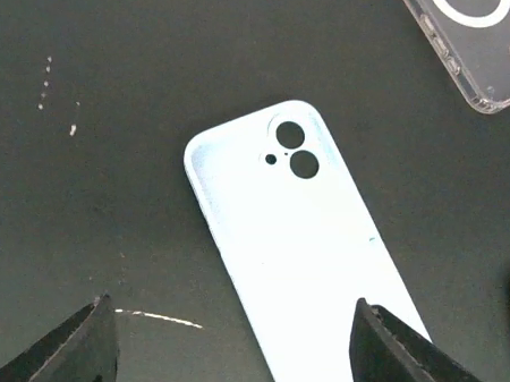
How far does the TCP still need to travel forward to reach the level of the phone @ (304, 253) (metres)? roughly 0.116 metres
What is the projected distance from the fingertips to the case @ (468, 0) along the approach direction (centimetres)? roughly 23.5 centimetres
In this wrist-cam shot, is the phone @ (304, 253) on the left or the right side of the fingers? right
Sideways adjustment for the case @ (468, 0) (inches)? right 5.9 inches
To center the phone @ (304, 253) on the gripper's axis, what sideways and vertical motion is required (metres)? right 0.035 metres, then down 0.063 metres
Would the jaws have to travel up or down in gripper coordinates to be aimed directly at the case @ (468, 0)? up
